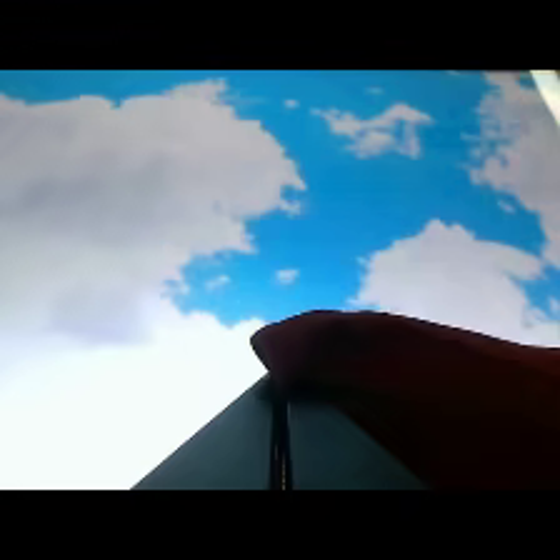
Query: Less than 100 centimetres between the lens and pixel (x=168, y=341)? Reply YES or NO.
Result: YES
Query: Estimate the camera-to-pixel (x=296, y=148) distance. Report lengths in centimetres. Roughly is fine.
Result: approximately 57 centimetres
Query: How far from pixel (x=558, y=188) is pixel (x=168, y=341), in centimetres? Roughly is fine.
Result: approximately 38 centimetres
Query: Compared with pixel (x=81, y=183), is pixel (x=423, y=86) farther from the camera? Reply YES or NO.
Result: YES
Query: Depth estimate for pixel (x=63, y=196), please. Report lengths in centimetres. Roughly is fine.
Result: approximately 52 centimetres
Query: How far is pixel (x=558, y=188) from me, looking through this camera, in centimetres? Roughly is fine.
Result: approximately 55 centimetres
